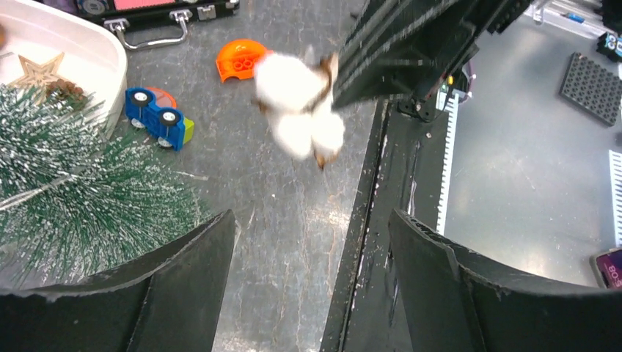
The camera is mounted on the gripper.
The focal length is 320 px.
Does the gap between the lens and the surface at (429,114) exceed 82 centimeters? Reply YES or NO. NO
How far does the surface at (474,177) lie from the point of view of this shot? about 56.1 centimeters
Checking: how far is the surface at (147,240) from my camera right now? about 24.2 centimeters
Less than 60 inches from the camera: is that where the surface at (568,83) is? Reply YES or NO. YES
